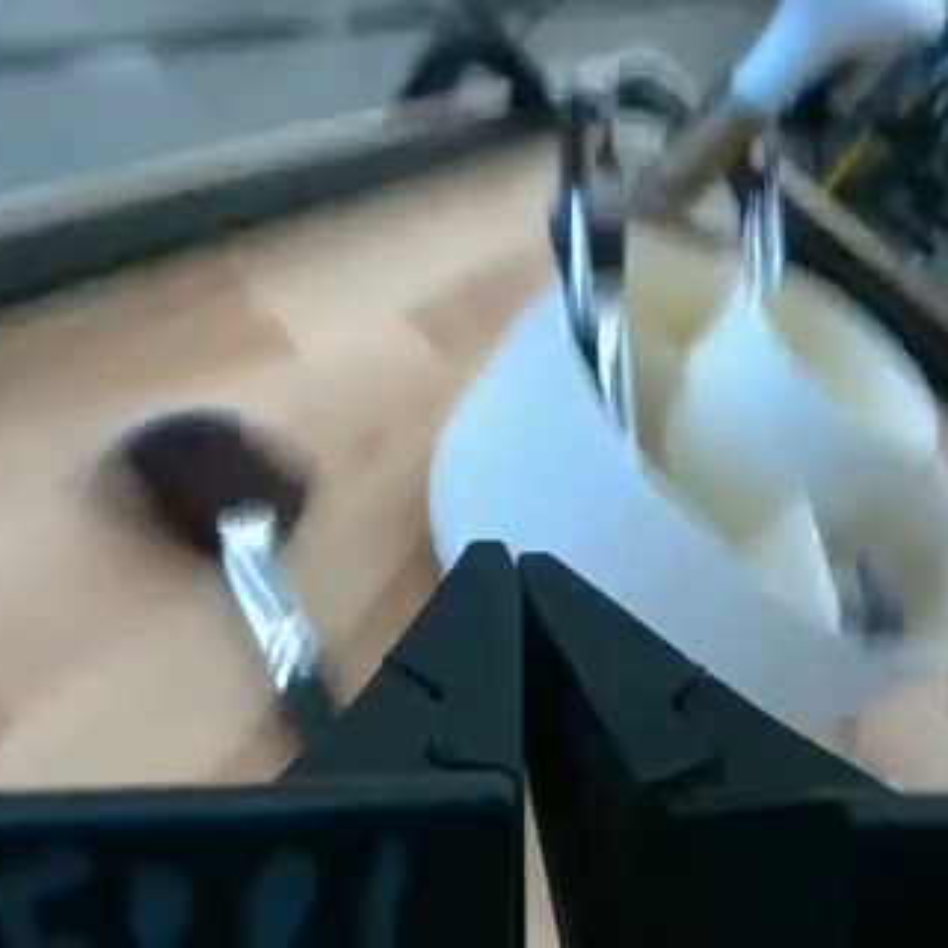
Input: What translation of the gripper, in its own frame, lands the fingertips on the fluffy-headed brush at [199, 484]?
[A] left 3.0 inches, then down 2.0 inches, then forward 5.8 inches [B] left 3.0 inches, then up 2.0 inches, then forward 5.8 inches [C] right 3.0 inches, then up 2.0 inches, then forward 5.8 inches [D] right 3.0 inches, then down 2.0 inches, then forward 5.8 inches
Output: A
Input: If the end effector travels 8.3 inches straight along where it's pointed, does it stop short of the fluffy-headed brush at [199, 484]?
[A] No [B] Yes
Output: A
